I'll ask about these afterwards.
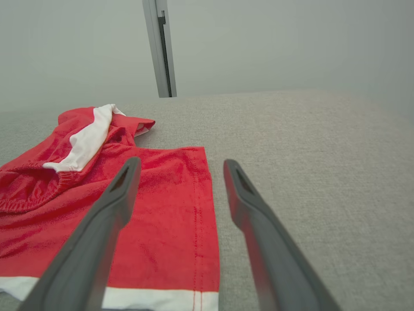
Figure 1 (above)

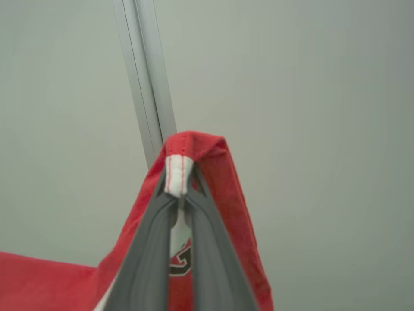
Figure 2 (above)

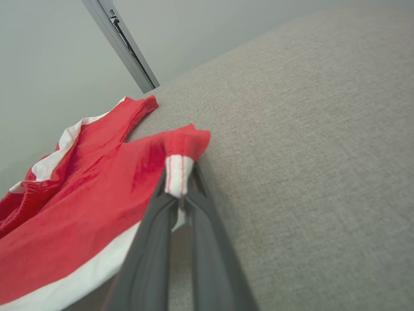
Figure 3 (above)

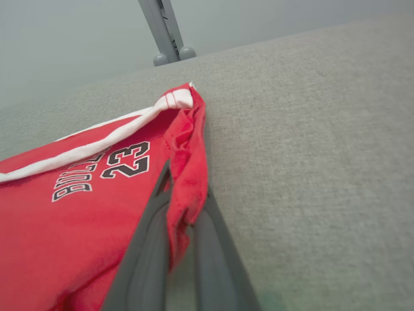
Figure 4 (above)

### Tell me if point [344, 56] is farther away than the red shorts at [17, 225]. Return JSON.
{"value": true}

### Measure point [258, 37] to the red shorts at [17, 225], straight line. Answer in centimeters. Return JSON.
{"value_cm": 52.9}

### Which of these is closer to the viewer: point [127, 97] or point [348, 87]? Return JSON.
{"value": "point [348, 87]"}

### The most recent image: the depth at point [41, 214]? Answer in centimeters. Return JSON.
{"value_cm": 12.0}

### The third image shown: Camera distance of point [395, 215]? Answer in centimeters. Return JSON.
{"value_cm": 12.1}

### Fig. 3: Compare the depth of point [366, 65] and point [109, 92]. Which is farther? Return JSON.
{"value": "point [109, 92]"}

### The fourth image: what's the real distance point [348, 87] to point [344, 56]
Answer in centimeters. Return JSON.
{"value_cm": 4.3}

